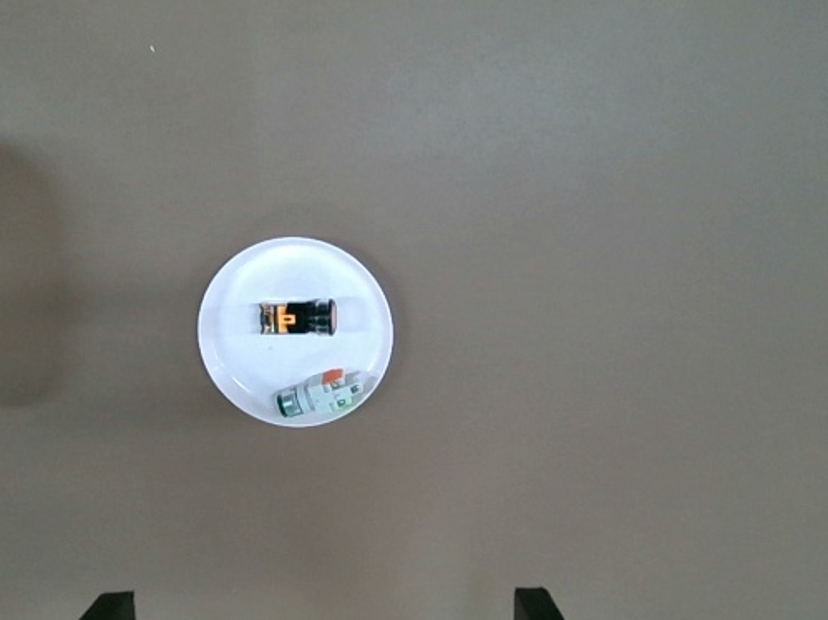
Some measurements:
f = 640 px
In this picture, how far from the camera is the white plate at (x=251, y=365), in cm? Roughly is fine. Maybe 63 cm.
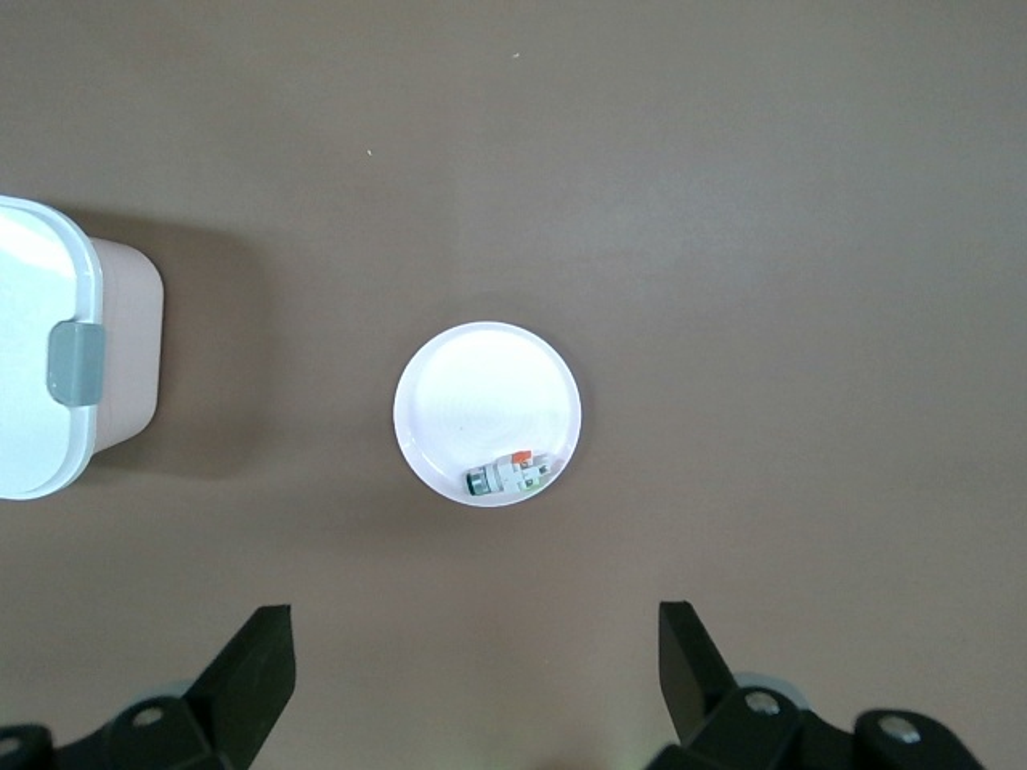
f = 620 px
In this picture, how far from the camera is the white plate, in cm? Roughly is fine. Maybe 62 cm.
